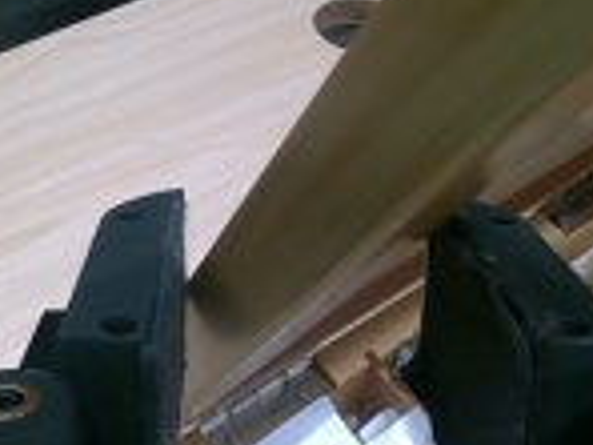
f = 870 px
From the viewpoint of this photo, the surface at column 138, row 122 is 40.8 cm away.
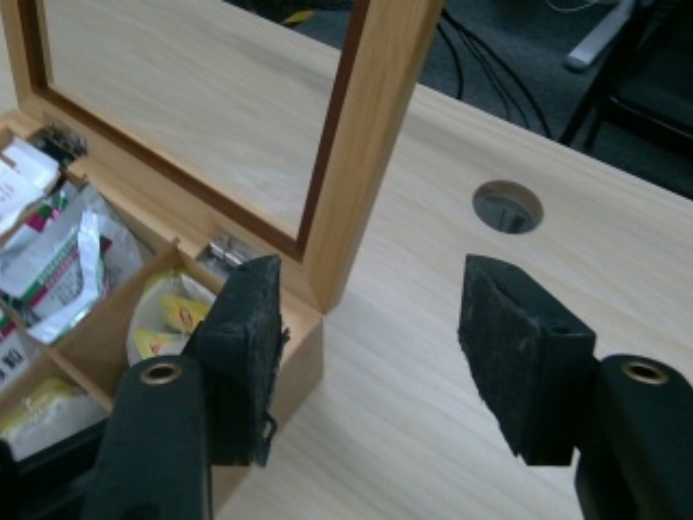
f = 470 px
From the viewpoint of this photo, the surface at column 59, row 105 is 25.1 cm away.
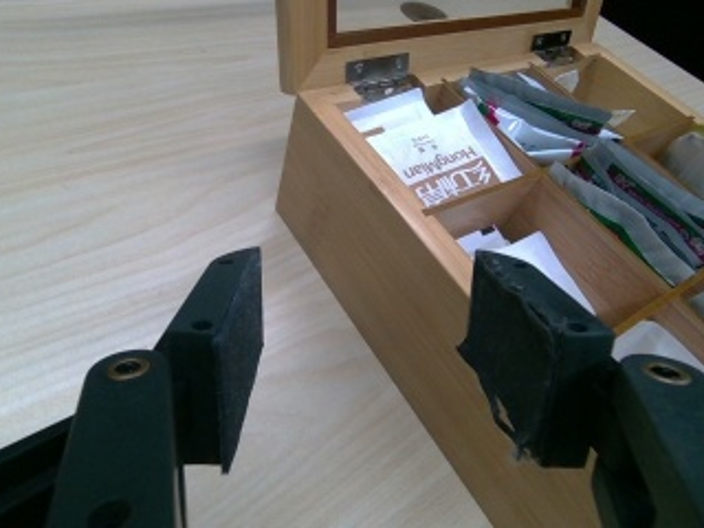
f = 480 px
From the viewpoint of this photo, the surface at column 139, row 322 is 20.3 cm away.
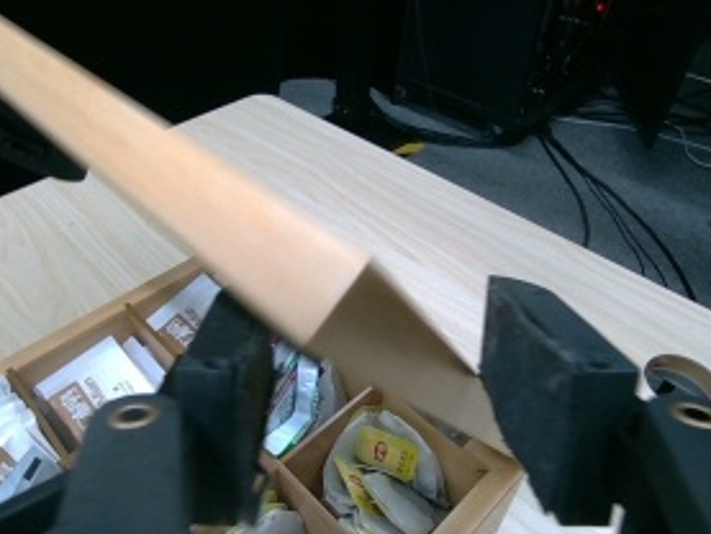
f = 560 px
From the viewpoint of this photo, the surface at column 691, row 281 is 139.4 cm away.
